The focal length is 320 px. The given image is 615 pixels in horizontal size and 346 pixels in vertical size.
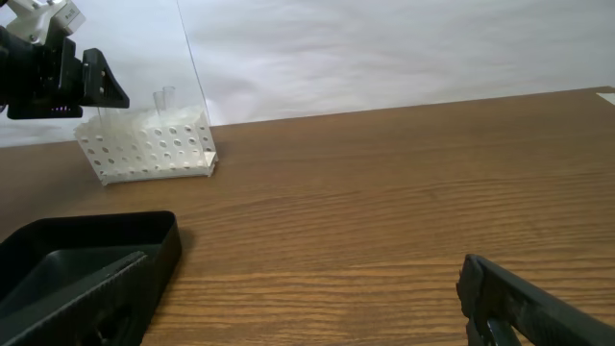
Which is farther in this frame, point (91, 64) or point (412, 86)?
point (412, 86)

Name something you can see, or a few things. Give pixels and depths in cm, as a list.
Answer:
- rack (149, 144): 45.3 cm
- tray (87, 254): 35.8 cm

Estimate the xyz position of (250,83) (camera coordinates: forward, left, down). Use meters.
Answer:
(0.593, 0.105, -0.175)

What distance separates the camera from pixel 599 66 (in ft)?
1.870

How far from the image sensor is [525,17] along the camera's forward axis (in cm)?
52.5

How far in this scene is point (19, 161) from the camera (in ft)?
1.967

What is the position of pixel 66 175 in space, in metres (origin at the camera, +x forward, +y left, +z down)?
(0.534, 0.410, -0.001)

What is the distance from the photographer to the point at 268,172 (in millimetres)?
471

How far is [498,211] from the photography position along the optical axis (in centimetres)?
34.7

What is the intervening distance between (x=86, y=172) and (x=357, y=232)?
47.7 centimetres

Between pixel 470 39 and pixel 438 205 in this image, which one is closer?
pixel 438 205

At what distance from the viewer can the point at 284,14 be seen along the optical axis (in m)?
0.527

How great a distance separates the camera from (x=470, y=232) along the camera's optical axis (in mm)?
328

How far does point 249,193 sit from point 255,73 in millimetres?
263

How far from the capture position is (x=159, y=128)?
439 millimetres

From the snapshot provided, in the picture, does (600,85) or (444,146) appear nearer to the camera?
(444,146)

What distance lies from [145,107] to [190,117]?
0.228m

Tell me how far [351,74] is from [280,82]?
0.133 m
